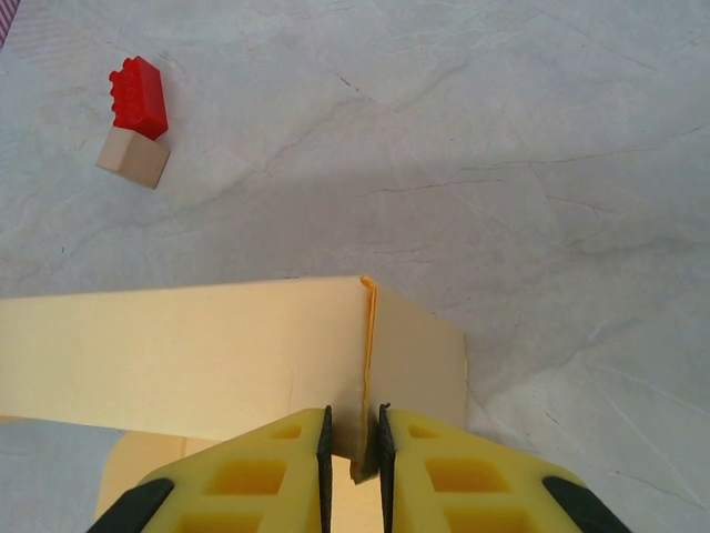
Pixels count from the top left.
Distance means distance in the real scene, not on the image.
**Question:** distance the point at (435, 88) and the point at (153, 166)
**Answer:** The distance from the point at (435, 88) to the point at (153, 166) is 19.9cm.

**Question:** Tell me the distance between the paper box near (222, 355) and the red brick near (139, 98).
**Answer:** The estimated distance from the red brick near (139, 98) to the paper box near (222, 355) is 27.6cm.

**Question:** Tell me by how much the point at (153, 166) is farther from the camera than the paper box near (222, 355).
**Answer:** Depth-wise, the point at (153, 166) exceeds the paper box near (222, 355) by 19.4cm.

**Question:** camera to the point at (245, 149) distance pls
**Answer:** The z-distance from the camera to the point at (245, 149) is 27.3cm.

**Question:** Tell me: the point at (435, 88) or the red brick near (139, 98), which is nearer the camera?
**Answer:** Of the point at (435, 88) and the red brick near (139, 98), nearest the camera position is the point at (435, 88).

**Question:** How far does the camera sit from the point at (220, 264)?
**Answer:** The scene depth at the point at (220, 264) is 25.9cm.

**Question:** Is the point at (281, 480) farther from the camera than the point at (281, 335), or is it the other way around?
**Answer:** Comparing how far the point at (281, 480) and the point at (281, 335) are from the camera, the farther is the point at (281, 335).

